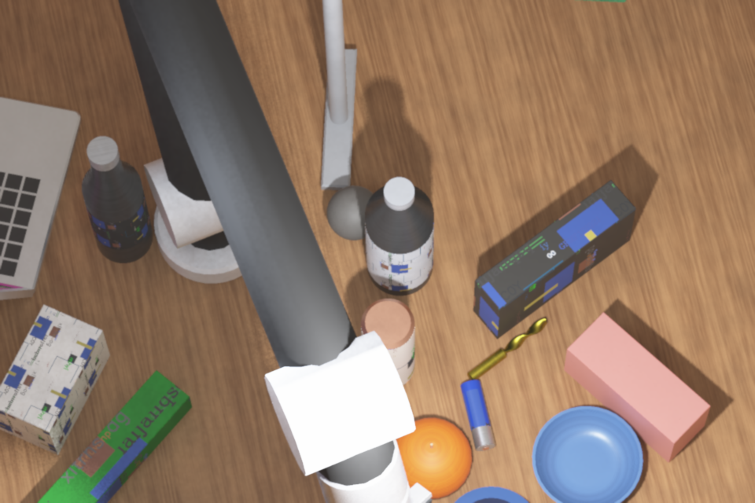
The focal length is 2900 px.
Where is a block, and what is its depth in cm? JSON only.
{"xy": [636, 387], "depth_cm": 289.5}
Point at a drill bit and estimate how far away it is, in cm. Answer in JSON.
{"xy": [502, 353], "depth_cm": 296.9}
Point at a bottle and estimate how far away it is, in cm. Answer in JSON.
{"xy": [116, 203], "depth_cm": 288.1}
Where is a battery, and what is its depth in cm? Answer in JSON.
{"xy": [477, 415], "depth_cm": 293.6}
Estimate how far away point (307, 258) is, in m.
2.418
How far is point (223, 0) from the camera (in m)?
3.128
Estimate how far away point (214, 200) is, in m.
2.449
